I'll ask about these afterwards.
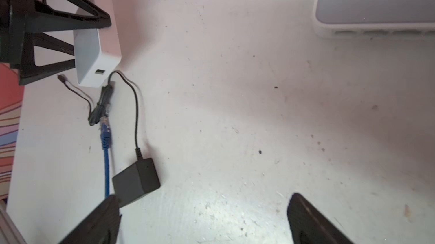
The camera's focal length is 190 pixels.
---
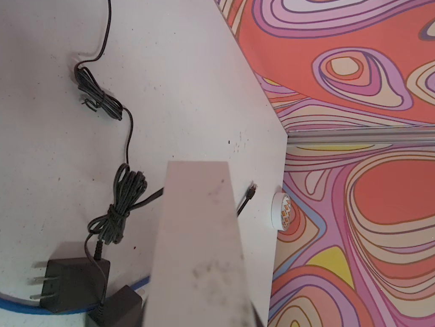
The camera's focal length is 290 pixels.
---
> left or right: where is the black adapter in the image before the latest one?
left
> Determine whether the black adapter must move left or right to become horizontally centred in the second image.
right
